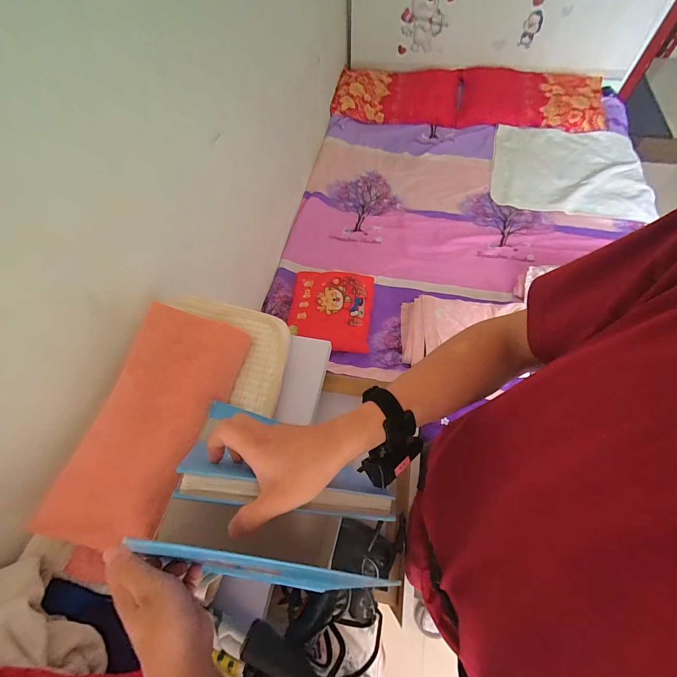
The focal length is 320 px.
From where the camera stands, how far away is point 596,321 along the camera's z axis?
253 mm

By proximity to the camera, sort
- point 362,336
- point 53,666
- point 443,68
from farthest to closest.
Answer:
point 443,68
point 362,336
point 53,666

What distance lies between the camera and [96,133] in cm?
129.1

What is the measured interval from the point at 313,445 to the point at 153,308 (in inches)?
15.65

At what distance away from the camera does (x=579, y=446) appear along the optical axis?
8.45 inches

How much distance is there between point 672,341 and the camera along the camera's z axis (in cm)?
17.8

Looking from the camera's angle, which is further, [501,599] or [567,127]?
[567,127]

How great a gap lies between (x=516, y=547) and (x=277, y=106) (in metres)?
1.428

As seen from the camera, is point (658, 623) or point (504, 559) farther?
point (504, 559)

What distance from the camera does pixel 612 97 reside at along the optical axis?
5.473 ft

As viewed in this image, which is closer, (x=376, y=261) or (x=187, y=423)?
(x=187, y=423)

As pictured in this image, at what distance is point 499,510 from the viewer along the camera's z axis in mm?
275

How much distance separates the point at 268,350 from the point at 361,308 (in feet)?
2.067

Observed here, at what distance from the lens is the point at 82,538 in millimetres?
407

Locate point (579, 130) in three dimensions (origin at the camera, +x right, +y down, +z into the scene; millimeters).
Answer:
(1179, -1021, 1592)

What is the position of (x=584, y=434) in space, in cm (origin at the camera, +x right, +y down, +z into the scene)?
(16.1, 6.3, 21.2)

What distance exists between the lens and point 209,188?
1472mm

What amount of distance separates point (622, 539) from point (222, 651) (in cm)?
44.7

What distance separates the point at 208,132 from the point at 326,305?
0.875m

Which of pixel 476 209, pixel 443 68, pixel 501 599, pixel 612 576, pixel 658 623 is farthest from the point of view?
pixel 443 68

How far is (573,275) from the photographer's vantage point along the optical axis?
0.283 meters

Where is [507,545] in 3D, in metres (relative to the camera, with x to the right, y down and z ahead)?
(0.134, 0.165, 0.258)

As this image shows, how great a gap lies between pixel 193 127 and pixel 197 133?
2.3 centimetres
